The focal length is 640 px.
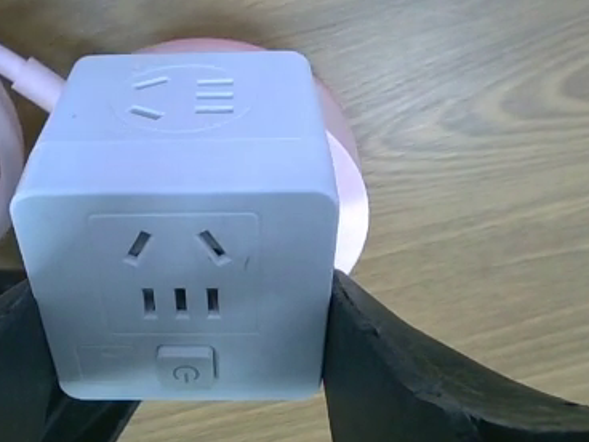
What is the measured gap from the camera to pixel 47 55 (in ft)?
0.66

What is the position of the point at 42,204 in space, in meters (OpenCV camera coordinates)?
(-0.045, -0.003, 0.109)

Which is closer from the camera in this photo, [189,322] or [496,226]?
[189,322]

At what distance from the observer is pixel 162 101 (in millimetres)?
136

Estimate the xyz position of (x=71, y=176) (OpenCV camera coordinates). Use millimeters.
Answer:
(-41, -8, 112)

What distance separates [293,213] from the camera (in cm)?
11.5

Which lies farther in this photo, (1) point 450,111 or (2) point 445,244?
(2) point 445,244

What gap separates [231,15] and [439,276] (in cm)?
12.6

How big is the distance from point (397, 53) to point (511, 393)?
0.15 metres

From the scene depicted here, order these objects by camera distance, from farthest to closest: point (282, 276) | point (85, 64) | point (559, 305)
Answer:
point (559, 305), point (85, 64), point (282, 276)

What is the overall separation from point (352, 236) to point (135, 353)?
0.09m

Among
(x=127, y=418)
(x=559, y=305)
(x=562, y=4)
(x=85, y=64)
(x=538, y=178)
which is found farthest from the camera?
(x=559, y=305)

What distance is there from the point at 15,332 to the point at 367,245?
0.514 feet

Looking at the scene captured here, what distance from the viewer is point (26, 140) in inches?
8.34

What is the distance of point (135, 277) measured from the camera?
4.72 inches

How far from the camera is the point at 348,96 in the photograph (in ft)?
0.71

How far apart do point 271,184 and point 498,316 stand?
179 mm

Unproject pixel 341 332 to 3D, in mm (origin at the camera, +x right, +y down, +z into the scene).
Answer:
(9, 21, 124)

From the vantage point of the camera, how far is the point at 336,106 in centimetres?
21.0

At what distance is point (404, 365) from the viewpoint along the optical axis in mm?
92

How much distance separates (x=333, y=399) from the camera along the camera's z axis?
5.30 inches

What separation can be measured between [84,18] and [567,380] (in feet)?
0.79

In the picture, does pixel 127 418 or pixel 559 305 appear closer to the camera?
pixel 127 418
